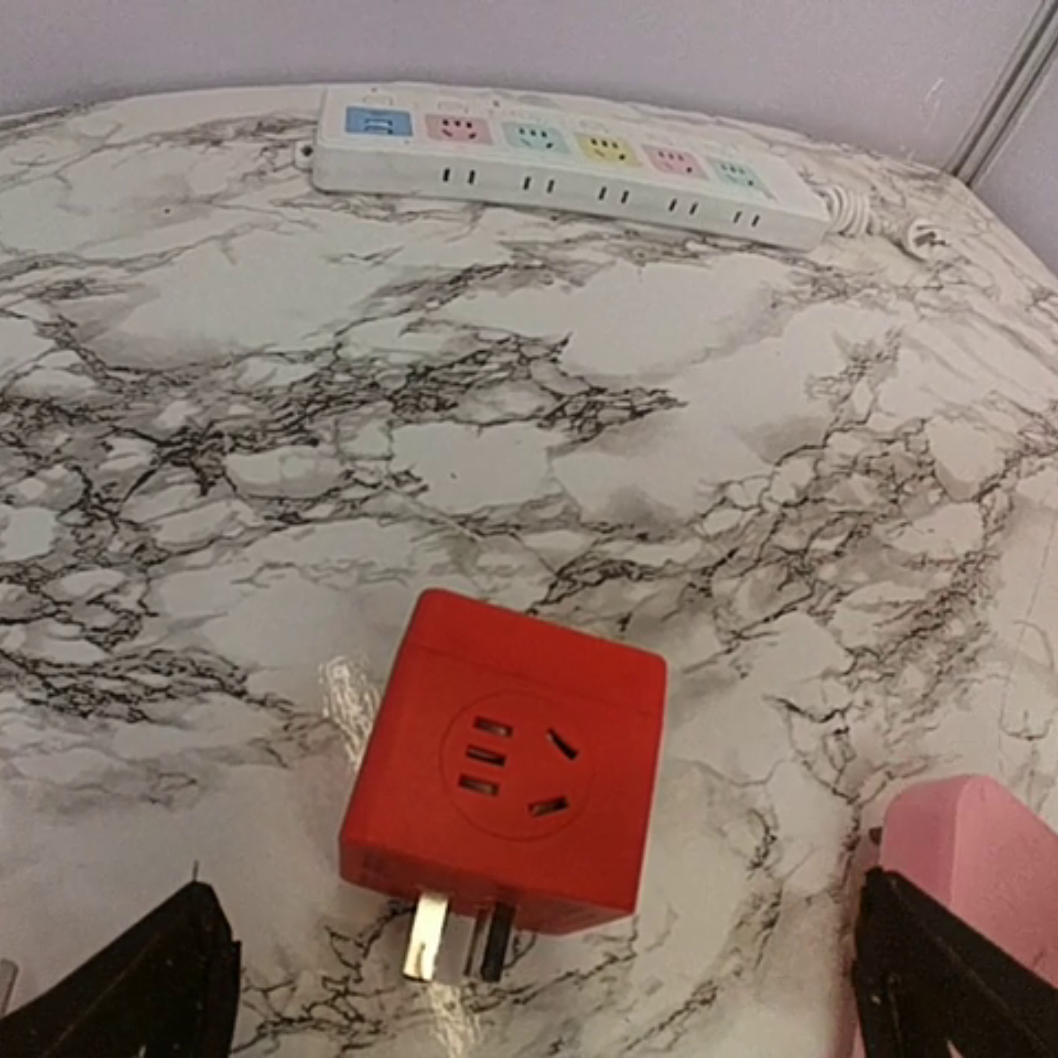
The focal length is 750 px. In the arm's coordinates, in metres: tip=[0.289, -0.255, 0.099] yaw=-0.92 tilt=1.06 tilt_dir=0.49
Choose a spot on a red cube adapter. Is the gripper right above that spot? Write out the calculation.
Red cube adapter: at (505, 783)
Where the gripper would land: (461, 958)
Error right in the image ≈ 0.002 m
Error up in the image ≈ 0.032 m
Image right, in the arm's axes = (cos(yaw), sin(yaw)) = (cos(-0.92), sin(-0.92)) = (0.606, -0.796)
Image up, in the arm's axes = (-sin(yaw), cos(yaw)) = (0.796, 0.606)
Move = error right × image right + error up × image up = 0.002 × (0.606, -0.796) + 0.032 × (0.796, 0.606) = (0.027, 0.018) m
New position = tip + move = (0.289, -0.255) + (0.027, 0.018) = (0.316, -0.237) m
Distance to move = √(0.027² + 0.018²) = 0.032 m
Lined up (within 0.02 m)? 0.032 ≥ 0.02, so no
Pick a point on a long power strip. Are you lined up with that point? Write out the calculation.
Long power strip: at (386, 142)
Where the gripper would land: (461, 958)
Error right in the image ≈ -0.057 m
Error up in the image ≈ 0.338 m
Image right, in the arm's axes = (cos(yaw), sin(yaw)) = (cos(-0.92), sin(-0.92)) = (0.606, -0.796)
Image up, in the arm's axes = (-sin(yaw), cos(yaw)) = (0.796, 0.606)
Move = error right × image right + error up × image up = -0.057 × (0.606, -0.796) + 0.338 × (0.796, 0.606) = (0.235, 0.250) m
New position = tip + move = (0.289, -0.255) + (0.235, 0.250) = (0.524, -0.005) m
Distance to move = √(0.235² + 0.250²) = 0.343 m
Lined up (within 0.02 m)? 0.343 ≥ 0.02, so no
